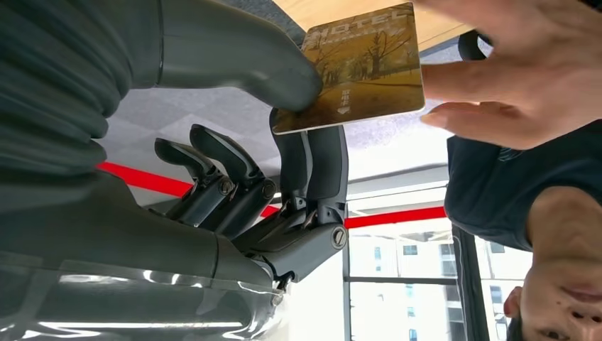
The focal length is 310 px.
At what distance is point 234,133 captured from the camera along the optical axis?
8.222ft

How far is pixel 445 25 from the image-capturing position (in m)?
0.397
